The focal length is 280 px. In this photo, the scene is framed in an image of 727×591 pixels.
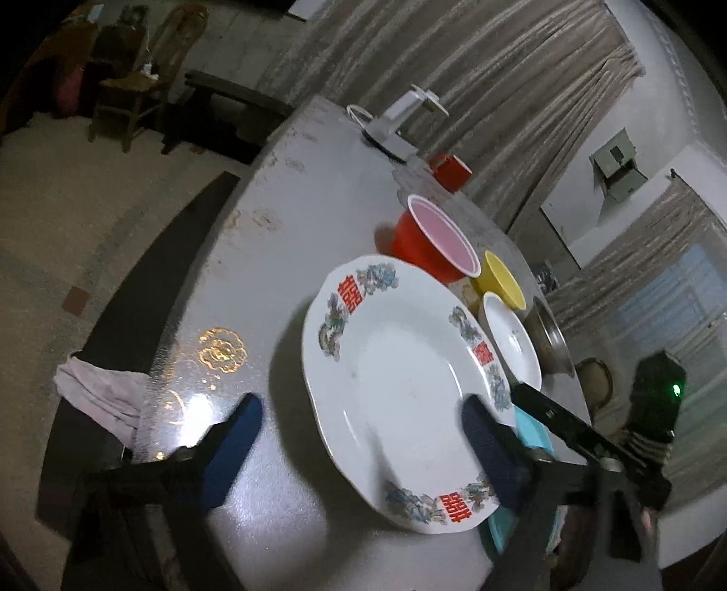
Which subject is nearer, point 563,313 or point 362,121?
point 362,121

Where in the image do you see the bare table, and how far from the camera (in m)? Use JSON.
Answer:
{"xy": [282, 237], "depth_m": 0.211}

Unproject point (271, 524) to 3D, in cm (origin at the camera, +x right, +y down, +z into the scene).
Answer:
(-4.3, 10.0, 10.2)

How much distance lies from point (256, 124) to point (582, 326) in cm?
311.1

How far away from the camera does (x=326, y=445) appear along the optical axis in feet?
0.34

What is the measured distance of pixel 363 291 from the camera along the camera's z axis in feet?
0.61

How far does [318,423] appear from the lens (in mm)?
108

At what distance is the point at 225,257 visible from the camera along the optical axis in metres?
0.17

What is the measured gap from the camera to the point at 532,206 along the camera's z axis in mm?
1673

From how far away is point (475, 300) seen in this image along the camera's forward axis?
37.9 cm

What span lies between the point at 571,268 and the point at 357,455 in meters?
3.27

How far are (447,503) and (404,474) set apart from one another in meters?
0.03

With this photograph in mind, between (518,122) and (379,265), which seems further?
(518,122)

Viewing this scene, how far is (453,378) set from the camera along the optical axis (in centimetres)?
23.0

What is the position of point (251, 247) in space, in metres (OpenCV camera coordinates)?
(-0.079, -0.050, 0.185)

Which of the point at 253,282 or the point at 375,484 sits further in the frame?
the point at 253,282

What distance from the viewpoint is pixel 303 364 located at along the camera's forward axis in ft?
0.39

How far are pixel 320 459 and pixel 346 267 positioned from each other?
0.380 ft
